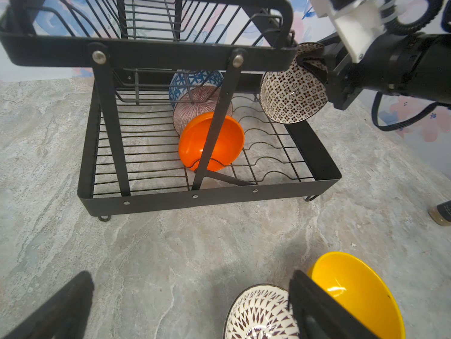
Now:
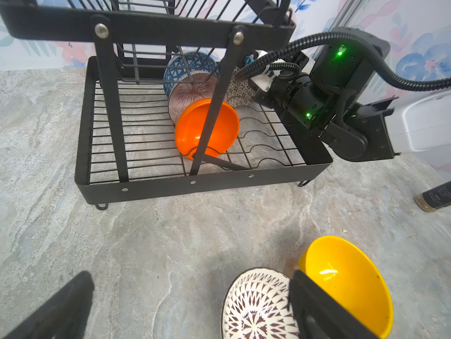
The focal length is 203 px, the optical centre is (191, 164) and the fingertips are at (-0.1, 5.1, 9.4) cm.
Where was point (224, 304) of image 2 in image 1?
[226, 322]
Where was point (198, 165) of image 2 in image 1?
[200, 179]
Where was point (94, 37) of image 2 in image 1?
[91, 63]
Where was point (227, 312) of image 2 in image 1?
[230, 329]
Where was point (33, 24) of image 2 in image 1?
[32, 52]
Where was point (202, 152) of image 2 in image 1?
[204, 168]
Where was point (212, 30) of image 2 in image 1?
[211, 53]
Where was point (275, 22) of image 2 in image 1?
[276, 44]
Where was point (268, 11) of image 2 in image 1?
[270, 34]
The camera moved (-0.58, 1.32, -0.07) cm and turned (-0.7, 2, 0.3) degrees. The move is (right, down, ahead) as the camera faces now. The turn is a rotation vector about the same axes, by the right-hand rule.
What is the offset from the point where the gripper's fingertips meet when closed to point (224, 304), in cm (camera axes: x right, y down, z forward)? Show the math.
In image 1: (226, 322)
Lens distortion: small, but non-square pixels can throw off triangulation
Depth by eye: about 22.2 cm
Right of the camera: about 3.6 cm
Down from the camera: about 14.3 cm
Offset = (right, down, depth) - fingertips = (3.6, 14.3, 22.2) - (-0.1, 5.1, 9.4) = (3.7, 9.2, 12.8) cm
If I closed now, would that point be between the fingertips? no
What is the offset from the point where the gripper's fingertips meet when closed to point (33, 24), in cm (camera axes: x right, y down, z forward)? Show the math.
In image 1: (32, 52)
Lens distortion: small
Without the rotation = (32, 52) rotated by (0.7, -2, -0.3) degrees = (18, 46)
Parallax in y = 46 - 24 = 22 px
Pixels from centre = 46 - 164 = -118 px
Depth = (focal length * move down - pixels from centre * move ahead) / parallax = (203 * 1.32 - (-118) * (-0.07)) / 22 = (267.96 - 8.26) / 22 = 259.7 / 22 = 11.8 cm
Right of the camera: about -9.2 cm
Down from the camera: about -7.6 cm
Offset = (right, down, depth) - fingertips = (-9.2, -7.6, 11.8) - (-0.1, 5.1, 9.4) = (-9.1, -12.7, 2.4) cm
If I closed now, would that point be between the fingertips? no
